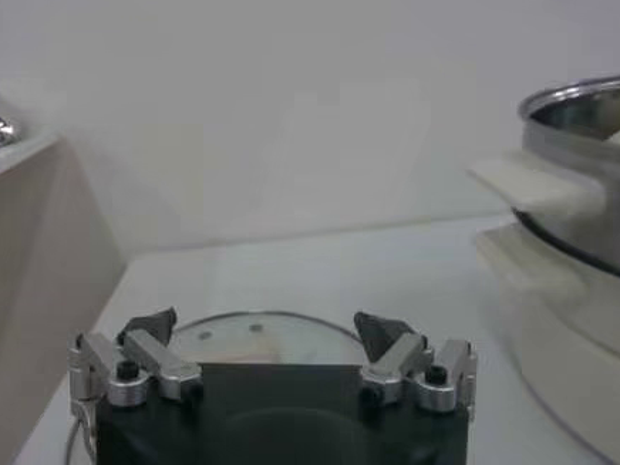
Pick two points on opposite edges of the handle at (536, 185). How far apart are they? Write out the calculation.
Actual size ≈ 7.9 cm
Endpoints: (478, 162), (598, 211)
Size in the image = √((598 − 478)² + (211 − 162)²) = 130 px
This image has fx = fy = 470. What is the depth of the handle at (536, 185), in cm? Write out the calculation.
Distance from the camera = focal length × actual size / size in the image = 470 × 7.9 / 130 = 28.6 cm
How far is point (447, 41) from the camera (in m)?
0.589
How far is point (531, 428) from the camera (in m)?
0.345
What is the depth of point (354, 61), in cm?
60.4
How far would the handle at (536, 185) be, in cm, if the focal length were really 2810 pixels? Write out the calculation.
Distance from the camera = focal length × actual size / size in the image = 2810 × 7.9 / 130 = 170.8 cm
